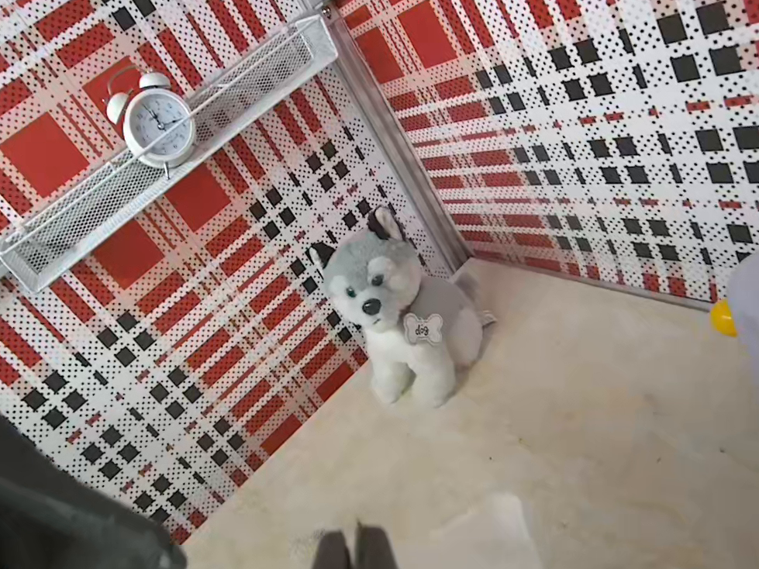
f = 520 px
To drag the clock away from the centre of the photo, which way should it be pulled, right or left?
left
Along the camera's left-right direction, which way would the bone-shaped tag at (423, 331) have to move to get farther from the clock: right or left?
right
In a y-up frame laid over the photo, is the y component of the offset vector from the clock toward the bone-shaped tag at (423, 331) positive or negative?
negative
